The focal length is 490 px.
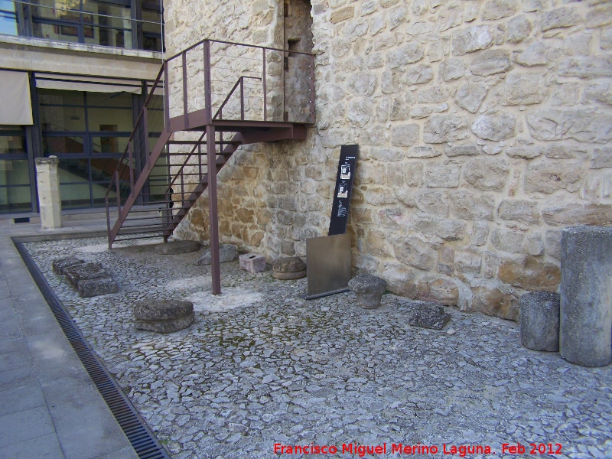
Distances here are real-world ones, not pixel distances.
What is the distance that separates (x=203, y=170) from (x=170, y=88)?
2.07 metres

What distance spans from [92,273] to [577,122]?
5.45 meters

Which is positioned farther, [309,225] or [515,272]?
[309,225]

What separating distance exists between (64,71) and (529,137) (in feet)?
36.8

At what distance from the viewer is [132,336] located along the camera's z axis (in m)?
4.47

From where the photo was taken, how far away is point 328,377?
352 centimetres

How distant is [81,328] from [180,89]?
5949mm

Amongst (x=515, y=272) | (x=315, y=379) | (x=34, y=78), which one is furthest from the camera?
(x=34, y=78)

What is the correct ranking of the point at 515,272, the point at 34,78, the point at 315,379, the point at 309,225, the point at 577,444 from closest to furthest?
the point at 577,444
the point at 315,379
the point at 515,272
the point at 309,225
the point at 34,78

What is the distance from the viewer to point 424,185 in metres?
5.00

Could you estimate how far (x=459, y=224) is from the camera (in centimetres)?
471

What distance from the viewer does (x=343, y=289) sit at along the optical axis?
18.6 ft

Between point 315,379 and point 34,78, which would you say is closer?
point 315,379

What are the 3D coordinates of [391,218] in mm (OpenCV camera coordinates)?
(938, -122, 5383)

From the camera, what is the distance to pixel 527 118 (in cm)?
410

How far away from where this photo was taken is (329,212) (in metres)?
6.16

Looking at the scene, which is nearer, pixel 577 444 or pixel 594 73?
pixel 577 444

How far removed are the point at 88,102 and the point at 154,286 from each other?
28.5 ft

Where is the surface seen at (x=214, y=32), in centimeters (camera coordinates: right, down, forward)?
(-151, -325, 808)

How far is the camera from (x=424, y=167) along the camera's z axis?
4.98 m

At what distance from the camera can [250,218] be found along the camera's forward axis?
7719 millimetres

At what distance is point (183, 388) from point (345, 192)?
10.0 feet

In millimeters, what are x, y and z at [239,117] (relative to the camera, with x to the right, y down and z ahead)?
(-1031, -1726, 7535)
